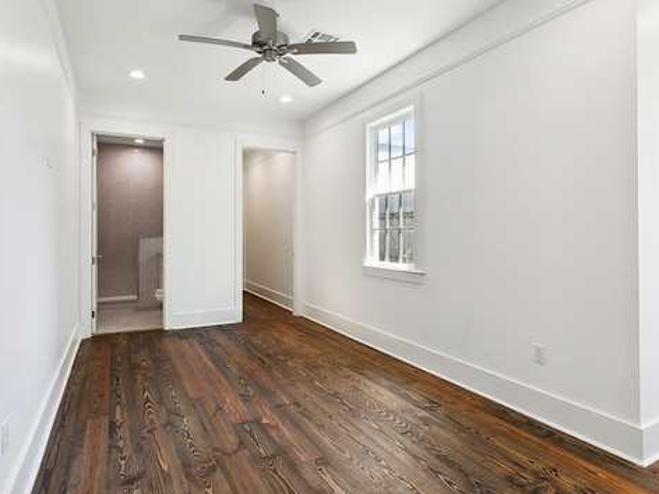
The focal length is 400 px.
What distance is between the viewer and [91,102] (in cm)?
444

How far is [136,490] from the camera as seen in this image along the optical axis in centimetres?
194

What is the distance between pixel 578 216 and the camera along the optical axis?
2.46 m

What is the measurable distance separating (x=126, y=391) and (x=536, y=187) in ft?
10.7

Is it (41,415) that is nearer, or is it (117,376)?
(41,415)

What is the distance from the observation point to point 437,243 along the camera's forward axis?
3.44 metres

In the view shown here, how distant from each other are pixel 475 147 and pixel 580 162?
30.7 inches

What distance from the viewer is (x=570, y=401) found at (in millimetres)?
2533

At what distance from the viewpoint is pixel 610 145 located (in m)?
2.30

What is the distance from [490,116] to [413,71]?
102 cm

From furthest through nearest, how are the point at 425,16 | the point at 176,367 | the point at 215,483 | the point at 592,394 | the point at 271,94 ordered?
1. the point at 271,94
2. the point at 176,367
3. the point at 425,16
4. the point at 592,394
5. the point at 215,483

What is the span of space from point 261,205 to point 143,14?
14.7 ft

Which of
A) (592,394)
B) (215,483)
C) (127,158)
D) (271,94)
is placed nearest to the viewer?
(215,483)

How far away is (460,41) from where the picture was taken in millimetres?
3144

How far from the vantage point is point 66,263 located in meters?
3.68

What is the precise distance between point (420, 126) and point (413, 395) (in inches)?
87.9

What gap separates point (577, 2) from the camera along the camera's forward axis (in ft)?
7.84

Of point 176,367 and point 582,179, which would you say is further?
point 176,367

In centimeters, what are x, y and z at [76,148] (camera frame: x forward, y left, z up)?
(427, 276, 108)

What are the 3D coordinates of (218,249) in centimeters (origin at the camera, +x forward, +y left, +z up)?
(518, 144, -2)

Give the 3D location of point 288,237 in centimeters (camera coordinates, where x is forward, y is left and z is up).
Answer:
(626, 64, 15)

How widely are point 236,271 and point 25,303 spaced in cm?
333

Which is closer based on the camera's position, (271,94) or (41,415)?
(41,415)
